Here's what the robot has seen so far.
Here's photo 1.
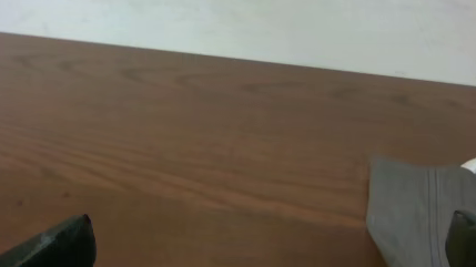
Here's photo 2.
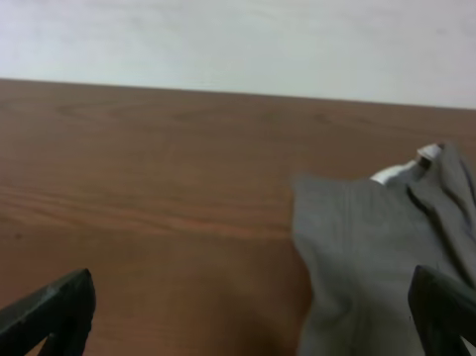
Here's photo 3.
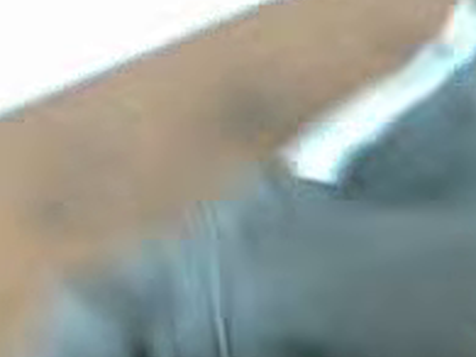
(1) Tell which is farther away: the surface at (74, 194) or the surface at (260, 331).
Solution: The surface at (74, 194)
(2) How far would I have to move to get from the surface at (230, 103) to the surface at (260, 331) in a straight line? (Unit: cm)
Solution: ~11.9 centimetres
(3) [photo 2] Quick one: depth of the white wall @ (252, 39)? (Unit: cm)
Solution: ~52.5 centimetres
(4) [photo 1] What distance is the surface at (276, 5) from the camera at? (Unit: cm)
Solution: ~55.1 centimetres
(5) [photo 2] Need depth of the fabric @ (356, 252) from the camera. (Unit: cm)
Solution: ~31.6 centimetres
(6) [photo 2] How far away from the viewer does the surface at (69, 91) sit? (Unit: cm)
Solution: ~57.8 centimetres
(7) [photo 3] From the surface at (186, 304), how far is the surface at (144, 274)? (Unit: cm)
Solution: ~2.4 centimetres
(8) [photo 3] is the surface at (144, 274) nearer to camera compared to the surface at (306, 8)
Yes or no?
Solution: Yes
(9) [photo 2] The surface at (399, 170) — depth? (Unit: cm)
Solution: ~38.7 centimetres
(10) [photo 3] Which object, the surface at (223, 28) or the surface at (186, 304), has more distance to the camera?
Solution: The surface at (223, 28)
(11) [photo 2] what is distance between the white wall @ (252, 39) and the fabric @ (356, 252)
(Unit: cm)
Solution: ~37.9 centimetres
